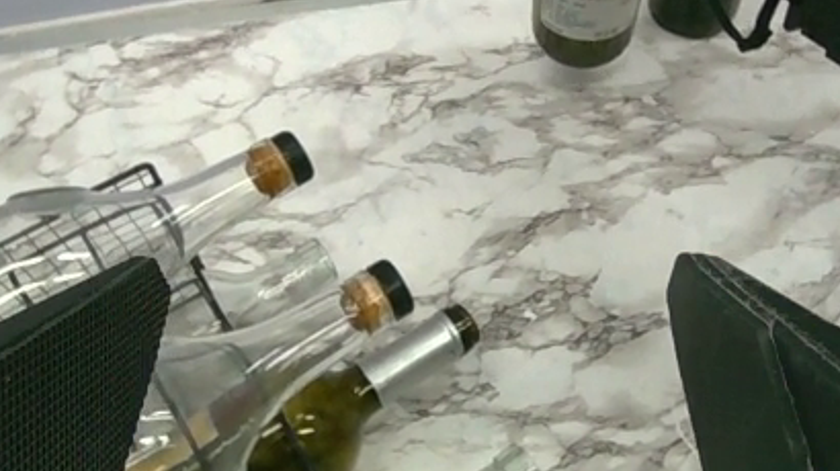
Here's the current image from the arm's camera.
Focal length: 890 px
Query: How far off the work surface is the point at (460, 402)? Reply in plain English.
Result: Relative to the work surface, the height of the point at (460, 402) is 0.000 m.
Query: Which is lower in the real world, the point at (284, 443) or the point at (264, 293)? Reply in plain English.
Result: Of the point at (284, 443) and the point at (264, 293), the point at (264, 293) is lower.
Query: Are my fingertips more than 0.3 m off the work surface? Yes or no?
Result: yes
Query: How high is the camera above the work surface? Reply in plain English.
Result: The lens's height over the work surface is 0.522 m.
